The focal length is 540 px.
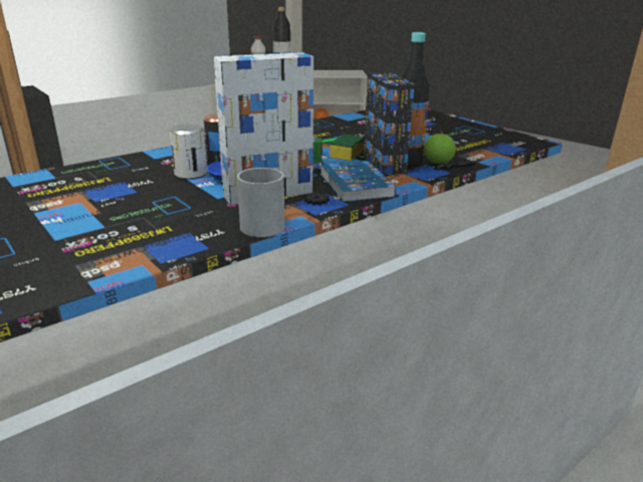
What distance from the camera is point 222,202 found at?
43.84 inches

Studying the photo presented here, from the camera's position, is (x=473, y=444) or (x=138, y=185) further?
(x=138, y=185)

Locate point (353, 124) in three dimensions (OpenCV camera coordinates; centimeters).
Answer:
(9.8, -36.2, 167.8)

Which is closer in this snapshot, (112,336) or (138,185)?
(138,185)

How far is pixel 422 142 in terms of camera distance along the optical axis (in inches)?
52.64

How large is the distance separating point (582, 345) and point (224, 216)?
2.531ft

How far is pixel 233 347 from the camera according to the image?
49.7 centimetres

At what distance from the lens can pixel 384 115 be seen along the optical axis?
1221 millimetres

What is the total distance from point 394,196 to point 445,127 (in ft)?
2.006

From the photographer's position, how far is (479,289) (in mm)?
750

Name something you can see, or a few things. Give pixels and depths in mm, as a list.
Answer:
- gear (316, 199): 1115 mm
- book (357, 181): 1168 mm
- sponge (347, 147): 1347 mm
- box (388, 122): 1215 mm

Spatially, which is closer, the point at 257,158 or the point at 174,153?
the point at 257,158

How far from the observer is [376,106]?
4.163ft

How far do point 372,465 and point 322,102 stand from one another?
229.9 cm

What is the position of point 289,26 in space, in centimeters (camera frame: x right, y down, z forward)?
(-15.7, -106.6, 269.4)

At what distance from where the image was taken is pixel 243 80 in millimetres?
1004

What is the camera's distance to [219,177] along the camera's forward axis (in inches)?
46.71

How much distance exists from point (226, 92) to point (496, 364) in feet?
2.199
